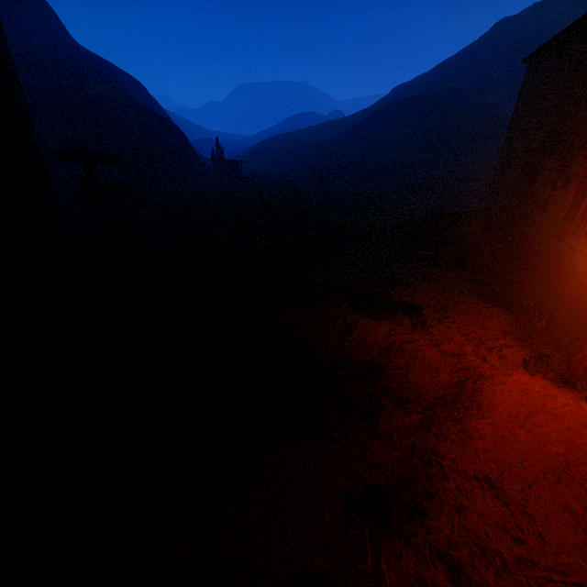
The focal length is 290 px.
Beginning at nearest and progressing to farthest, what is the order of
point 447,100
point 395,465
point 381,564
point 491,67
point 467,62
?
point 381,564 < point 395,465 < point 447,100 < point 491,67 < point 467,62

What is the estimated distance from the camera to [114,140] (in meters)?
23.8

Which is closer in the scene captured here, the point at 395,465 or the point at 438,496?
the point at 438,496

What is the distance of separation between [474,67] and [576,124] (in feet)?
149

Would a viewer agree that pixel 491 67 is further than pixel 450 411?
Yes

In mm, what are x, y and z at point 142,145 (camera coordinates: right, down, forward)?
(-12972, -12735, 25234)

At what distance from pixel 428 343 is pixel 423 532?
11.9ft

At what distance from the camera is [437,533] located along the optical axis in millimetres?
3021

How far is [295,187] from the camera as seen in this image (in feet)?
91.4

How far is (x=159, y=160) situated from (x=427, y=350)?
27894 millimetres

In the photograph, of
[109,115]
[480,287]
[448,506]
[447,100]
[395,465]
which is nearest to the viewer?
[448,506]

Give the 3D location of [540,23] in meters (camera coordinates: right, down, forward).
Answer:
(32.66, -35.69, 38.78)

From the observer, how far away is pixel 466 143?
2903 centimetres

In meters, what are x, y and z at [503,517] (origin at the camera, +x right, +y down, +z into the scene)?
(2.27, 2.43, 3.18)

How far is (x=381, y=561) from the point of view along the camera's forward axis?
9.16 ft

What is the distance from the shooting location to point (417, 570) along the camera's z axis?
9.01ft

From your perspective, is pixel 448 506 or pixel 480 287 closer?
pixel 448 506

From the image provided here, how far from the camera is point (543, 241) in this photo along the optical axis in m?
8.91

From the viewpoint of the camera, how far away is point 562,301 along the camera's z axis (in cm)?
770

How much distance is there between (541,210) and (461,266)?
2.82m

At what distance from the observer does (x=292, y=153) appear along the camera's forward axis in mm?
50688

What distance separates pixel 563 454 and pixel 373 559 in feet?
9.97

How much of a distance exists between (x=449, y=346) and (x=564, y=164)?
23.5 feet
